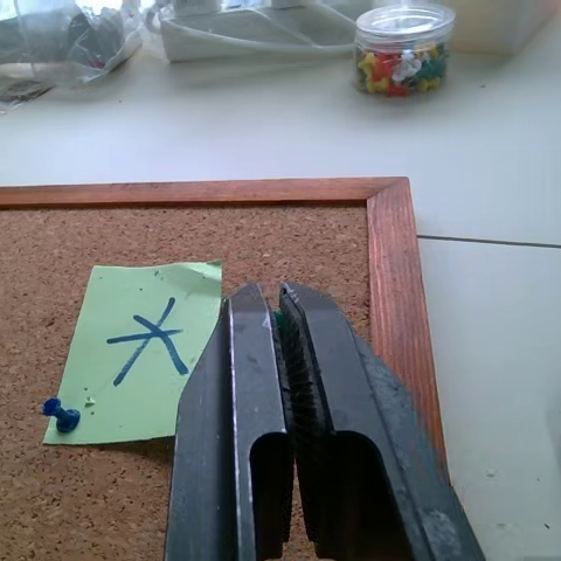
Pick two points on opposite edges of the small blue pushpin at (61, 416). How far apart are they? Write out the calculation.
Physical span: about 1.2 cm
Edge pixels: (44, 405), (76, 426)
Apparent span = sqrt((76 - 44)^2 + (426 - 405)^2) = 38 px
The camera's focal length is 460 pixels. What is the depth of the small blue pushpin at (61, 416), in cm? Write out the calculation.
Distance = focal length * physical span / apparent span = 460 * 1.2 / 38 = 14.5 cm
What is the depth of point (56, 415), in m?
0.141
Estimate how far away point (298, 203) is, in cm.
21.0
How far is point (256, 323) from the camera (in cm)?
7.7
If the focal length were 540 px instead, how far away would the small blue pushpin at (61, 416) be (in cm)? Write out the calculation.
Distance = focal length * physical span / apparent span = 540 * 1.2 / 38 = 17.1 cm
